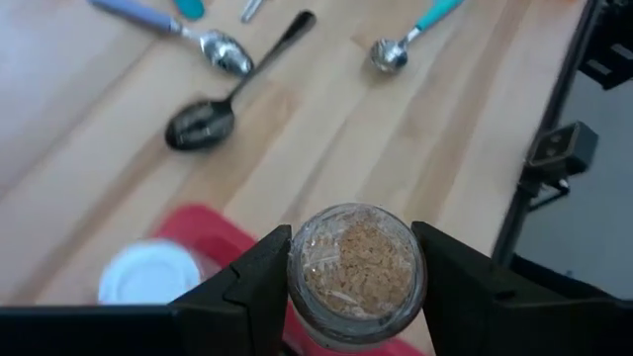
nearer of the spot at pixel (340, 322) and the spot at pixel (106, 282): The spot at pixel (340, 322).
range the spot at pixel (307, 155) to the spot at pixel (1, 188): 236 millimeters.
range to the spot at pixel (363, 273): 78 millimeters.
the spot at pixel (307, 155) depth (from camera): 293 millimeters.
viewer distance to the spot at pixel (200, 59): 297 millimeters.
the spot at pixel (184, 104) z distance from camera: 283 millimeters.
